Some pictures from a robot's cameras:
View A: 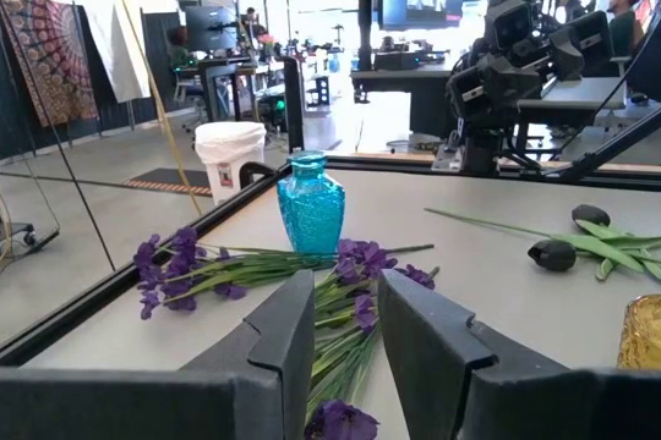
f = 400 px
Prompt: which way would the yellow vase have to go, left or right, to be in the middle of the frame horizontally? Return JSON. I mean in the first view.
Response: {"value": "left"}

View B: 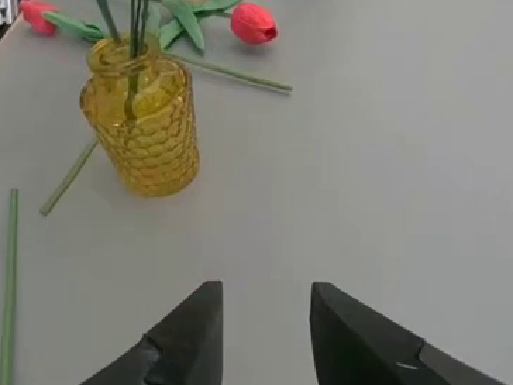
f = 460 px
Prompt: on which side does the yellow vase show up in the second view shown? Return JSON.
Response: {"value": "left"}

